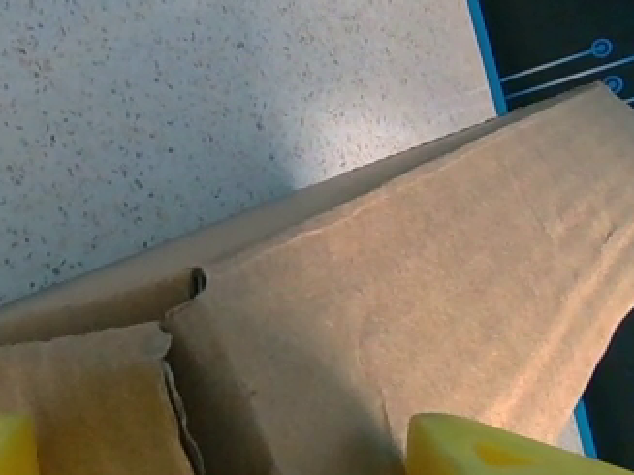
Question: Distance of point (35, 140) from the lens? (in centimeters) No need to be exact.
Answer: It's 26 centimeters away.

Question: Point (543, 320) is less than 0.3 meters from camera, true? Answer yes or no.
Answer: Yes.

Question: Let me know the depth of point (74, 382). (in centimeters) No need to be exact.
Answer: About 9 centimeters from the camera.

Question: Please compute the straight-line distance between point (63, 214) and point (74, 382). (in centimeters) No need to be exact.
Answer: The distance is about 19 centimeters.

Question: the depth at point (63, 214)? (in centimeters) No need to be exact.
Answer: That's 27 centimeters.

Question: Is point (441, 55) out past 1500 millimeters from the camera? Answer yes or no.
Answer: No.

